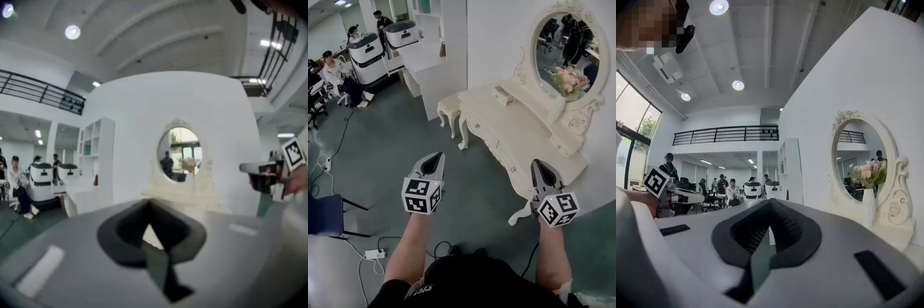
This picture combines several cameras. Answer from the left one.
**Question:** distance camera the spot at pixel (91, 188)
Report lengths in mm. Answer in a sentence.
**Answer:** The range from the camera to the spot at pixel (91, 188) is 1097 mm.

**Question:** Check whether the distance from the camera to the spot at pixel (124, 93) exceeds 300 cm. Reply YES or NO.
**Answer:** NO

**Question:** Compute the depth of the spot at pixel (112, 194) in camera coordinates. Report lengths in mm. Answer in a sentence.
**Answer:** The spot at pixel (112, 194) appears at a camera distance of 1328 mm.

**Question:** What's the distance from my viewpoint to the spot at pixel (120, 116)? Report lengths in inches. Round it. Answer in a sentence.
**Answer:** Measured from the camera, the spot at pixel (120, 116) is 56 in away.

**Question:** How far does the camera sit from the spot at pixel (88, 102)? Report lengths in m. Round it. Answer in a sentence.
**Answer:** From where the picture was taken, the spot at pixel (88, 102) is about 2.37 m away.

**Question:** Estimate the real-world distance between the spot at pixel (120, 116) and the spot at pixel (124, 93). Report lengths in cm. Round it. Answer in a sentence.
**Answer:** The real-world distance between the spot at pixel (120, 116) and the spot at pixel (124, 93) is approximately 50 cm.

